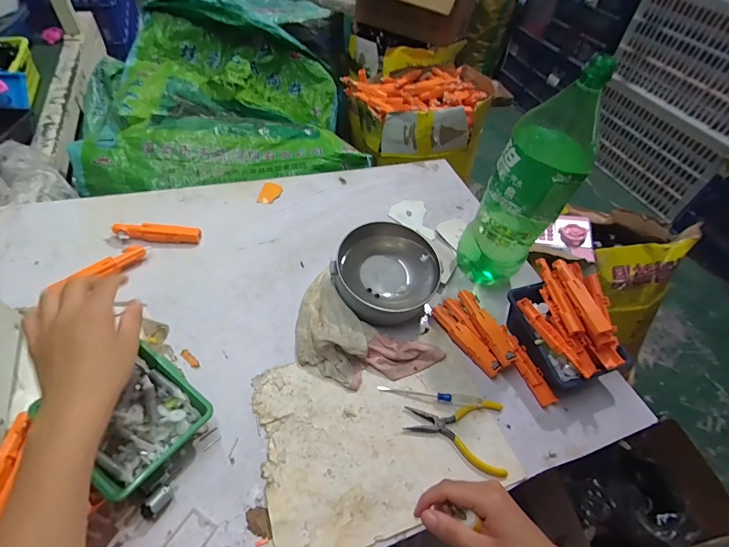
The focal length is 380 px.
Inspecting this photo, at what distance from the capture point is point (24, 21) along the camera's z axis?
3.046 ft

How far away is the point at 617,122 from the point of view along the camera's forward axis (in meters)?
1.635

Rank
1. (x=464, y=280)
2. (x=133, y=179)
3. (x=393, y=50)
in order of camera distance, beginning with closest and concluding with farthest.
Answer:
1. (x=464, y=280)
2. (x=133, y=179)
3. (x=393, y=50)

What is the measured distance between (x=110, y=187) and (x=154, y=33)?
432 mm

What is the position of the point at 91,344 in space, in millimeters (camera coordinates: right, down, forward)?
(-222, 58, 308)

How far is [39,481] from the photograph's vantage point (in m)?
0.256

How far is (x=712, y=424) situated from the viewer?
3.716 ft

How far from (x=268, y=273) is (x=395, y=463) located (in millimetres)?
310

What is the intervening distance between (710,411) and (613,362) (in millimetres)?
1082

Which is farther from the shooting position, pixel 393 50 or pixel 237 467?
pixel 393 50

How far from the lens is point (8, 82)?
717 mm

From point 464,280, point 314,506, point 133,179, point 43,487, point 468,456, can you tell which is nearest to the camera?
point 43,487

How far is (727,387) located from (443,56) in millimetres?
1334

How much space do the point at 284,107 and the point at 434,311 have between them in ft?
2.369

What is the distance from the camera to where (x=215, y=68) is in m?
0.921

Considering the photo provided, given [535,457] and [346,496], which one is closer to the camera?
[346,496]

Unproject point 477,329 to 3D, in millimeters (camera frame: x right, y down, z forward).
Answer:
(155, 76, 517)

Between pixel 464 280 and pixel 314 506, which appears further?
pixel 464 280

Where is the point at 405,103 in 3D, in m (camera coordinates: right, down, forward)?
(0.101, -0.422, 0.935)

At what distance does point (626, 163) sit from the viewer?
5.518 ft

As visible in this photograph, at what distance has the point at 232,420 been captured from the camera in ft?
1.401

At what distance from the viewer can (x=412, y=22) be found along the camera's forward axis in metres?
0.982

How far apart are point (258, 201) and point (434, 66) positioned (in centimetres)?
66.1
